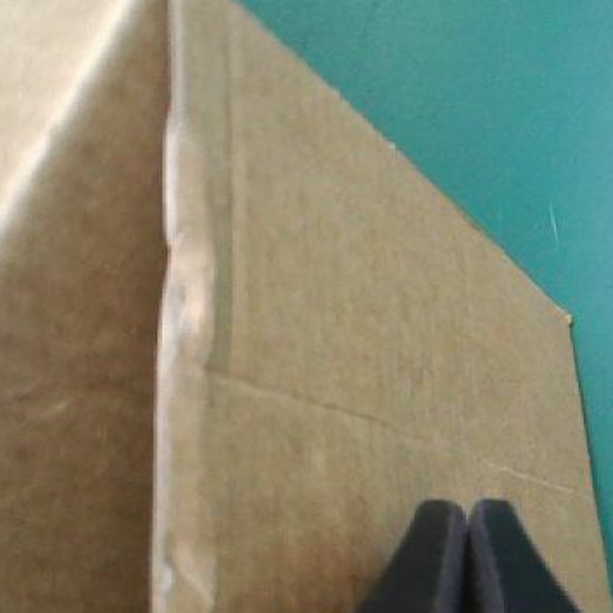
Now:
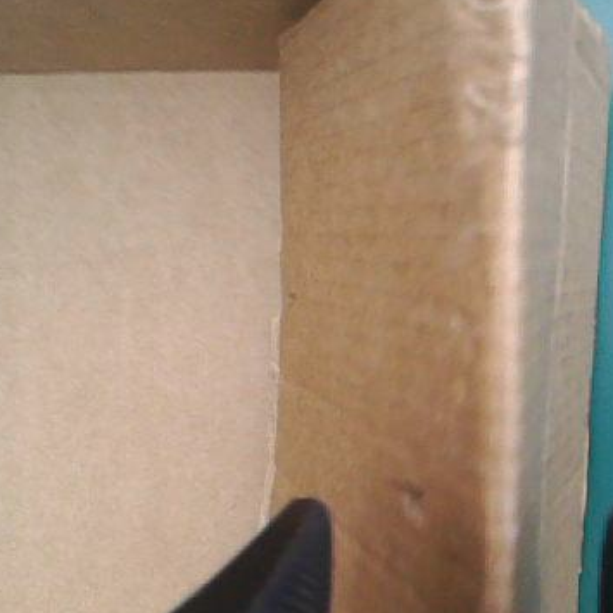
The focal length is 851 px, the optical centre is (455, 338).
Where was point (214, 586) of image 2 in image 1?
on the gripper
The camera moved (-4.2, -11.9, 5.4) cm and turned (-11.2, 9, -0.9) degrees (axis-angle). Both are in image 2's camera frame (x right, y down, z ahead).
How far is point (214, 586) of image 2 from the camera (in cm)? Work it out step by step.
In image 1: it moves with the camera, so can't triangulate
Depth ≈ 9.1 cm
